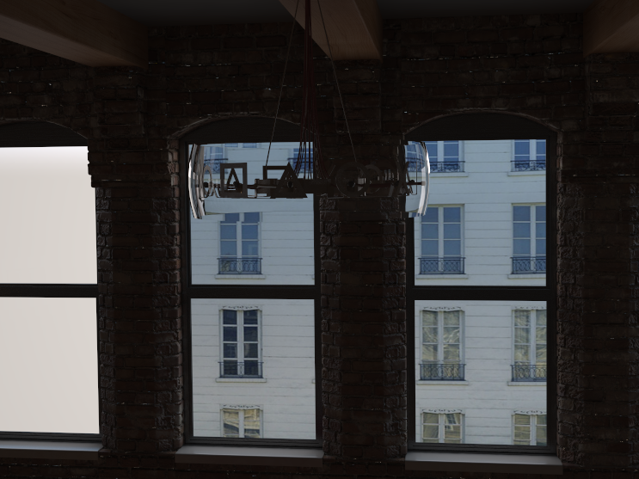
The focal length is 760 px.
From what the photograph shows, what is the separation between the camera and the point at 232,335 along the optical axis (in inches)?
199

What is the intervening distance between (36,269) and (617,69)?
391 cm

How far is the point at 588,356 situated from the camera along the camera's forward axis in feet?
14.9

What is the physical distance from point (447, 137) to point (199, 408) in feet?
7.87

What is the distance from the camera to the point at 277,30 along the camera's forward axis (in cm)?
462

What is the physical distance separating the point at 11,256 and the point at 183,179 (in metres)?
1.32

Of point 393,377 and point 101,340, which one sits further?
point 101,340

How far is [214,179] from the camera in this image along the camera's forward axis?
7.49ft

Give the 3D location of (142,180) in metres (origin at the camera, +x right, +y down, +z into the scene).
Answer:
(-1.12, -0.38, 4.88)

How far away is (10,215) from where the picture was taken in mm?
5233

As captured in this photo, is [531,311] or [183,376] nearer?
[531,311]

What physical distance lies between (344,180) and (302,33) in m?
2.65

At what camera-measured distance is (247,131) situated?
4.90m

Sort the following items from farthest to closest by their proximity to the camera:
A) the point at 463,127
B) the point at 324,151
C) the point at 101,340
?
the point at 101,340 > the point at 463,127 > the point at 324,151

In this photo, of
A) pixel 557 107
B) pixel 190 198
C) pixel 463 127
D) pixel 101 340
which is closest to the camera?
pixel 190 198

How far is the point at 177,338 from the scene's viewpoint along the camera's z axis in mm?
5002

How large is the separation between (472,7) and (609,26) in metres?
0.81

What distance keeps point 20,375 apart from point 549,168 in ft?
12.3

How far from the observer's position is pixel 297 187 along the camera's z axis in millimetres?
2174

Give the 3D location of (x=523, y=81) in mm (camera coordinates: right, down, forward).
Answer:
(1208, -937, 4432)

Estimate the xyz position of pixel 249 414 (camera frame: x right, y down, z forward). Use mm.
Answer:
(-453, 1145, 5067)

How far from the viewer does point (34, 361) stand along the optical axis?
526 centimetres
